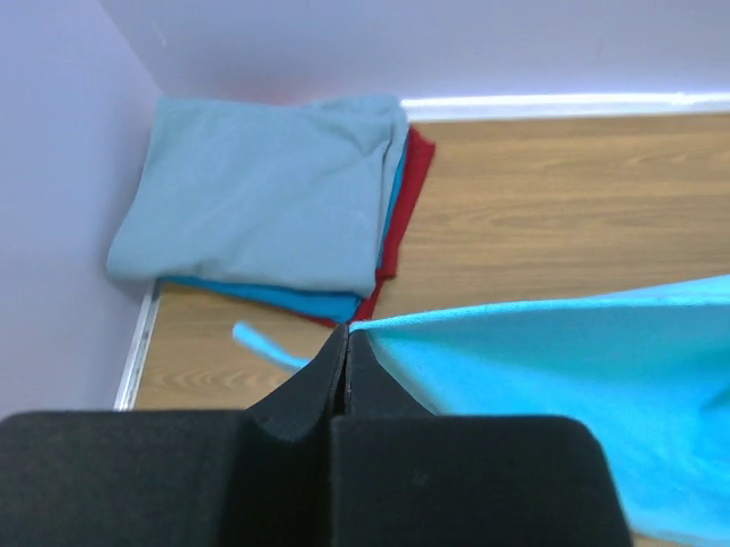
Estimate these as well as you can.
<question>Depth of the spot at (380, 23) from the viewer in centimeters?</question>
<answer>approximately 46 centimetres</answer>
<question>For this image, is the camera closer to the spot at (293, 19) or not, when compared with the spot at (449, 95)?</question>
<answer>yes</answer>
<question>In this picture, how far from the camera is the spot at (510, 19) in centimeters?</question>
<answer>approximately 44 centimetres</answer>
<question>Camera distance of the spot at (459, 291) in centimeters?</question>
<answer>approximately 44 centimetres</answer>
